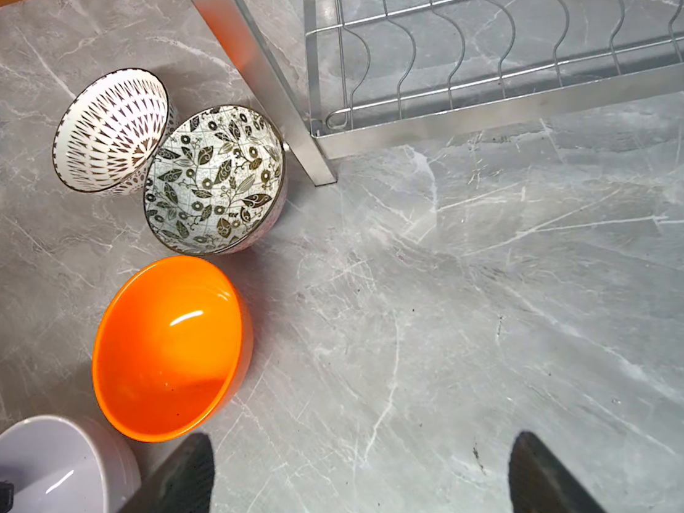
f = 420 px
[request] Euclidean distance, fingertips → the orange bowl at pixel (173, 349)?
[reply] 0.264 meters.
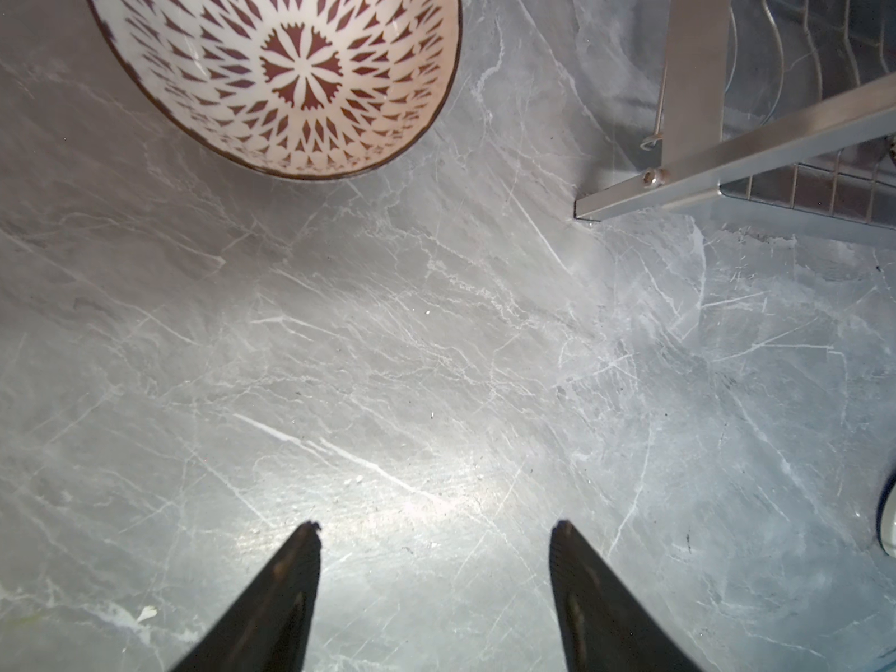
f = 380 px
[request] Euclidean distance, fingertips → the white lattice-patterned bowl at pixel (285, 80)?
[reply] 0.178 meters.
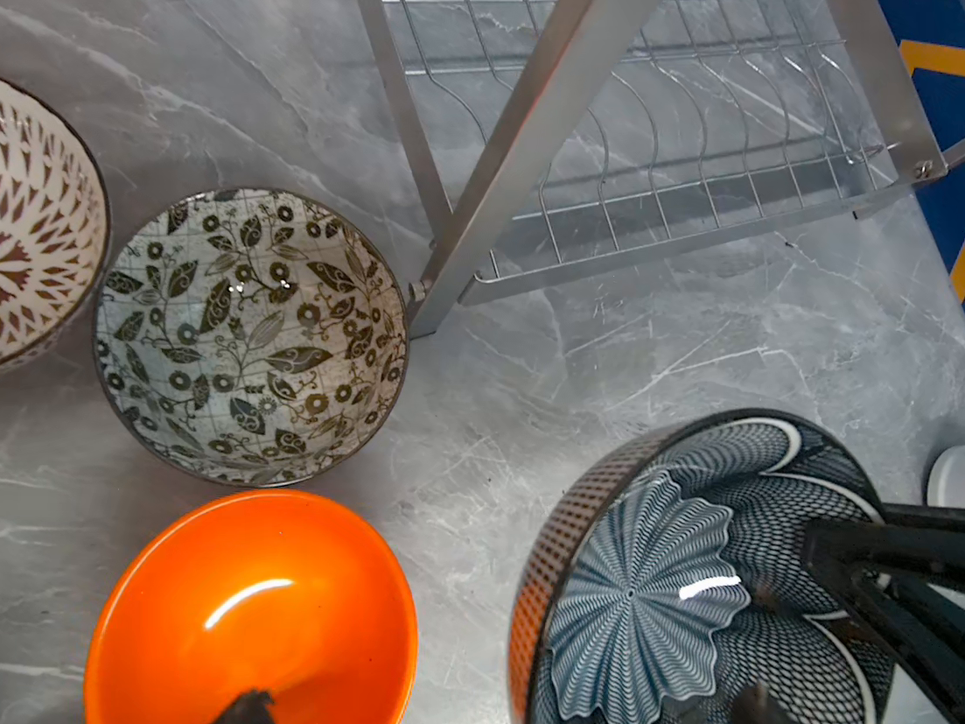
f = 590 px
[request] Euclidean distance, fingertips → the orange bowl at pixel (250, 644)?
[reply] 0.192 meters.
